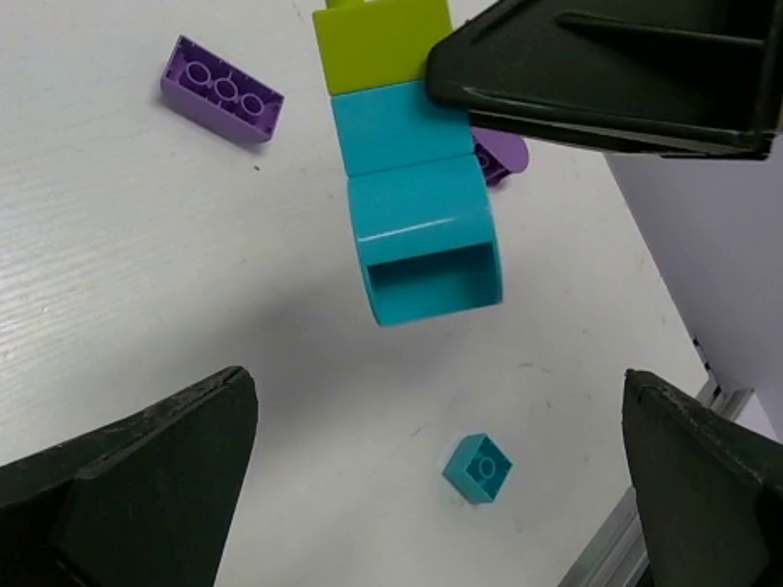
**Question:** Trimming the picture from its right side, which would disappear sooner: the purple brick at x=221, y=88 or the small cyan brick at x=480, y=468?
**Answer:** the small cyan brick

**Question:** If x-coordinates increased from the right edge toward the left edge, would the small cyan brick at x=480, y=468 have a lower x-coordinate than the purple brick at x=221, y=88?
**Answer:** yes

